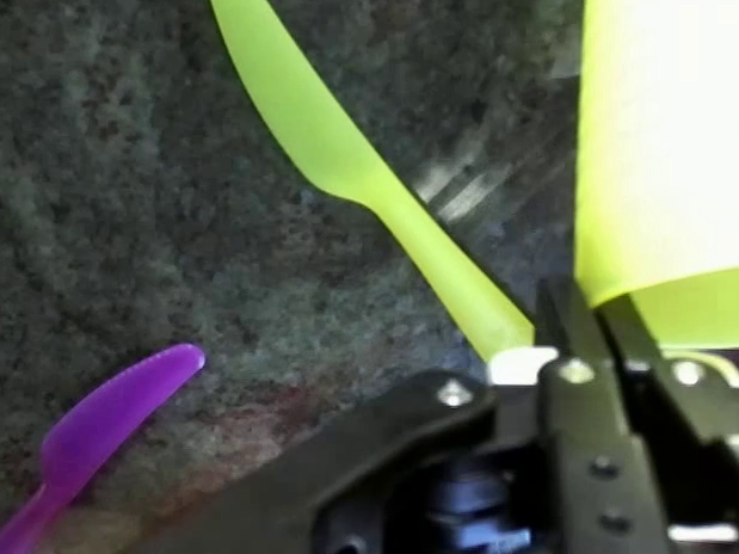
closer one (the purple knife, pixel 640,186): pixel 640,186
